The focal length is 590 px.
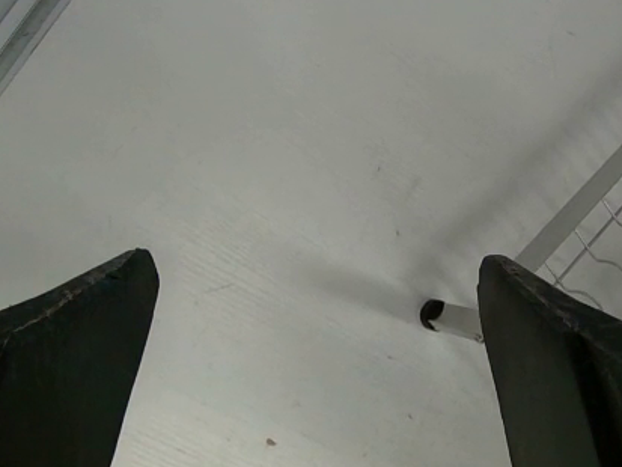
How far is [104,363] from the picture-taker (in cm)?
12.4

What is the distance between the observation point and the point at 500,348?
0.422ft

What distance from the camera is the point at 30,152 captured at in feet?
1.14

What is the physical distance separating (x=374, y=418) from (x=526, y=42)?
324 mm

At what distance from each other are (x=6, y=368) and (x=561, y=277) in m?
0.42

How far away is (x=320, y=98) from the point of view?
1.352ft

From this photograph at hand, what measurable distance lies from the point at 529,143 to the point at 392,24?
15.2 cm

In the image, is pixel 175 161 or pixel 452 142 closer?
pixel 175 161

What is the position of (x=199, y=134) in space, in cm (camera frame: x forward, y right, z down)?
(38.2, -7.2, -6.4)

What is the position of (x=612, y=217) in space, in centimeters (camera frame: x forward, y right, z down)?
(45.3, 23.7, -1.2)

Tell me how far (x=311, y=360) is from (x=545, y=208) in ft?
0.77

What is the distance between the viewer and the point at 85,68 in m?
0.36

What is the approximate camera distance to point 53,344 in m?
0.10

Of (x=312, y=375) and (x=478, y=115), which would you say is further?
(x=478, y=115)

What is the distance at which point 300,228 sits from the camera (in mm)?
406

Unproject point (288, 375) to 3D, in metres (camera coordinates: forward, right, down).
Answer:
(0.403, -0.015, 0.095)

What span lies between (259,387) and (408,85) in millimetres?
242

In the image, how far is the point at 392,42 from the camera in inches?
17.05

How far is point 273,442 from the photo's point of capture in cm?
39.9

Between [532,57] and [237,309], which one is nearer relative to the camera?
[237,309]

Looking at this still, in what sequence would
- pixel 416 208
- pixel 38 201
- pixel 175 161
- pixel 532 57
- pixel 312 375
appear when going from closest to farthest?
pixel 38 201
pixel 175 161
pixel 312 375
pixel 416 208
pixel 532 57

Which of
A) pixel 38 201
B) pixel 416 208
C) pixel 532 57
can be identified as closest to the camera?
pixel 38 201

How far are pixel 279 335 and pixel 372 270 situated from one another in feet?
0.27
